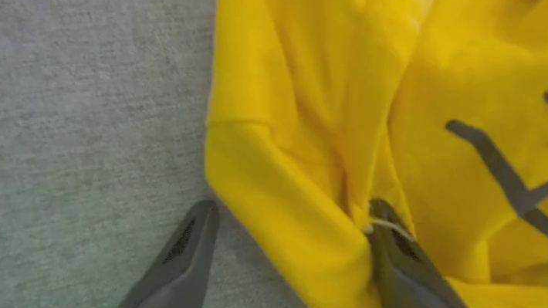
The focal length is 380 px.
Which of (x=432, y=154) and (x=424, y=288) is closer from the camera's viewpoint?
(x=424, y=288)

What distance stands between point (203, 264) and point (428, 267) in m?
0.050

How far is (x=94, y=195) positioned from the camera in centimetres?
8.8

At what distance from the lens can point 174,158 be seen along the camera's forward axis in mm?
94

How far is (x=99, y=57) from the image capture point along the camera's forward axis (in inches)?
3.67

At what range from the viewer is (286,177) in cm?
8.5

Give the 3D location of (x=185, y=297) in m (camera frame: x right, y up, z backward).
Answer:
(-0.019, -0.030, -0.078)

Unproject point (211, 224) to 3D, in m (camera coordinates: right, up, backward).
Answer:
(-0.015, -0.017, -0.091)

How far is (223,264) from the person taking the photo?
0.305 feet

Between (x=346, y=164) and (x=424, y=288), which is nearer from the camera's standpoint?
(x=424, y=288)

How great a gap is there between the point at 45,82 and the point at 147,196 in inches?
1.40

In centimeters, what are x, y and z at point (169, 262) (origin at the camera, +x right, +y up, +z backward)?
(-2.3, -2.4, -8.1)

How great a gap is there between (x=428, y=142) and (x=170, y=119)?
6.5 cm

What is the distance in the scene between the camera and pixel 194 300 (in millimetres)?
81

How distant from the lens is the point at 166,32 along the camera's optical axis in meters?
0.098

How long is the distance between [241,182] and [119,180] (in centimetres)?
2.9

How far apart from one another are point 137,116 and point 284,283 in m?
0.056

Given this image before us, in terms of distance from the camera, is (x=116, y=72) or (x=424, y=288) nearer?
(x=424, y=288)

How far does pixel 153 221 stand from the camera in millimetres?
90

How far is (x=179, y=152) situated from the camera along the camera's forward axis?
0.094 meters

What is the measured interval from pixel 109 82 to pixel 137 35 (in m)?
0.014
